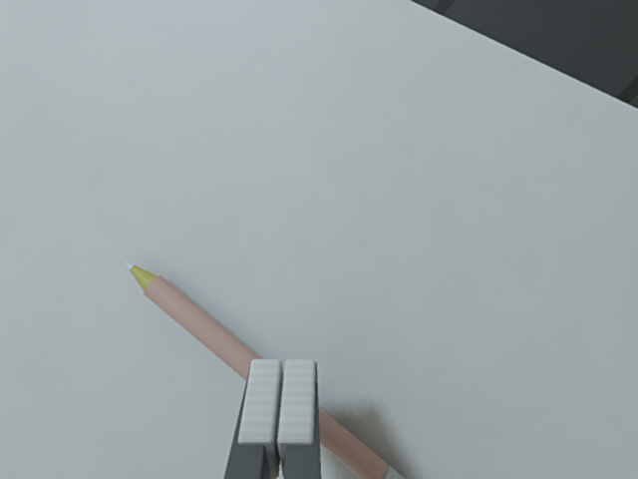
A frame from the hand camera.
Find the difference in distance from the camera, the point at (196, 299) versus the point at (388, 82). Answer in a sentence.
Measured from the camera, the point at (196, 299) sits behind the point at (388, 82) by 2.4 cm.
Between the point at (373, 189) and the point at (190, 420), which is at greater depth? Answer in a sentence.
Ranking the point at (373, 189) and the point at (190, 420) by depth, the farther comes out as the point at (190, 420).
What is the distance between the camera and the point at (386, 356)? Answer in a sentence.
Seen from the camera, the point at (386, 356) lies at a depth of 13.5 cm.
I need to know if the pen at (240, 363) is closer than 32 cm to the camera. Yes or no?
Yes.
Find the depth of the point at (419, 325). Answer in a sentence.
The depth of the point at (419, 325) is 13.2 cm.
